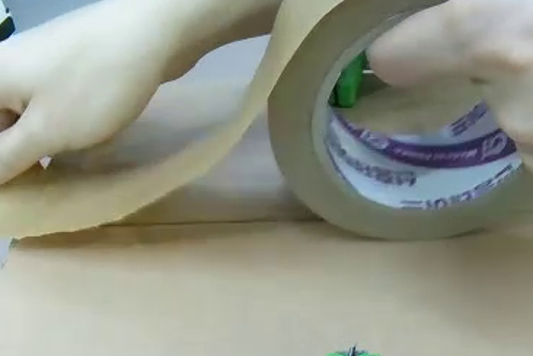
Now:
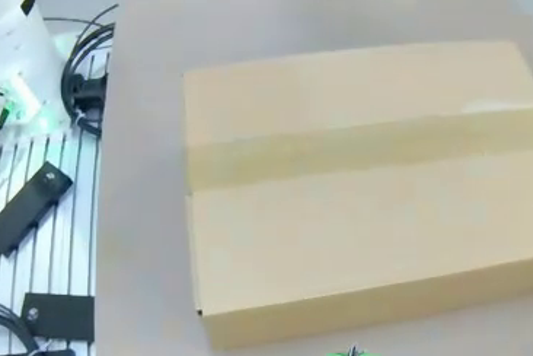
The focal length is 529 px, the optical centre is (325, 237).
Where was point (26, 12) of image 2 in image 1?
out of view
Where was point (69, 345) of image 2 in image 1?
out of view
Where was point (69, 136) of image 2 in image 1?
hidden
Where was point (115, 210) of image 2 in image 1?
out of view
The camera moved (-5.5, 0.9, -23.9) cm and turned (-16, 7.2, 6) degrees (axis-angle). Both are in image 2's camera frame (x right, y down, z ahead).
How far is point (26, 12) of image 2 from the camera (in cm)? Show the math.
In image 1: out of view, so can't triangulate
Estimated depth: about 63.7 cm
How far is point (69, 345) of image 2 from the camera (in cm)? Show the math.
In image 1: out of view, so can't triangulate
Estimated depth: about 60.6 cm
